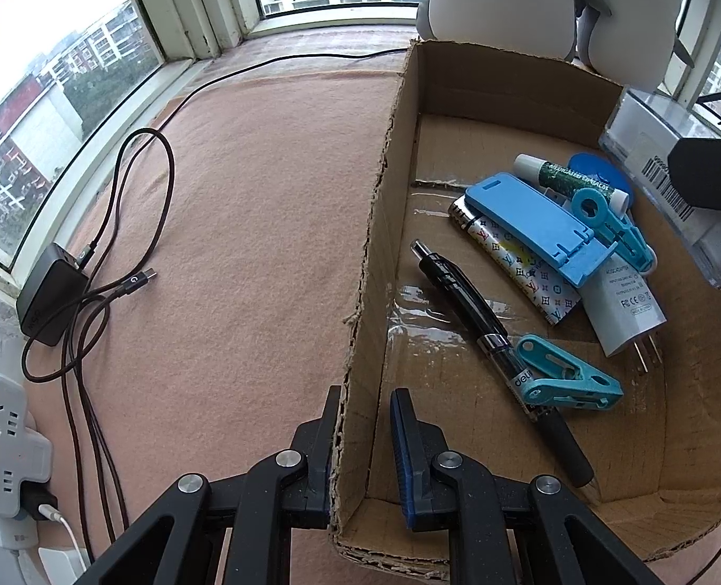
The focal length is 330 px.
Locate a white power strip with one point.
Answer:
(0, 452)

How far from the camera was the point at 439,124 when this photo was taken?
0.20 m

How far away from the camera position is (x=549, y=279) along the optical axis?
13.3 cm

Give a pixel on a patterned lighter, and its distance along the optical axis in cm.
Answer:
(520, 267), 14.0 cm

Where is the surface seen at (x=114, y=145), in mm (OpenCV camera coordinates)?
(-280, -172, 261)

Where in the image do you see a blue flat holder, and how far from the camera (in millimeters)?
(532, 226), 135 millimeters

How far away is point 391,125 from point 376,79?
18.3 cm

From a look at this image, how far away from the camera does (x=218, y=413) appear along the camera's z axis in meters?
0.14

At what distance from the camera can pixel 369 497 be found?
11.0 cm

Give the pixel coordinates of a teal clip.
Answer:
[563,373]

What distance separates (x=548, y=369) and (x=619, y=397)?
0.04 metres

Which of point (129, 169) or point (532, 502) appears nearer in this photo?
point (532, 502)

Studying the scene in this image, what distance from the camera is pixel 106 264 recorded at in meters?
0.19

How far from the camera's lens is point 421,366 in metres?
0.13

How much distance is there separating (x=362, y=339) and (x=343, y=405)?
0.02 meters

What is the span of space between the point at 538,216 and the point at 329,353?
121mm

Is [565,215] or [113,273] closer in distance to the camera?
[565,215]

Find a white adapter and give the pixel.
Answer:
(626, 310)

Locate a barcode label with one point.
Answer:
(663, 182)

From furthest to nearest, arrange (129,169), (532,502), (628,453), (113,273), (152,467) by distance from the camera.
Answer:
(129,169), (113,273), (152,467), (628,453), (532,502)

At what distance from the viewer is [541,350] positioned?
0.12 m

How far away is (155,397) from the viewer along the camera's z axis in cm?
14.5

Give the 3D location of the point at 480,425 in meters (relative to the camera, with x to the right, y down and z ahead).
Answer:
(0.050, 0.055, 0.120)
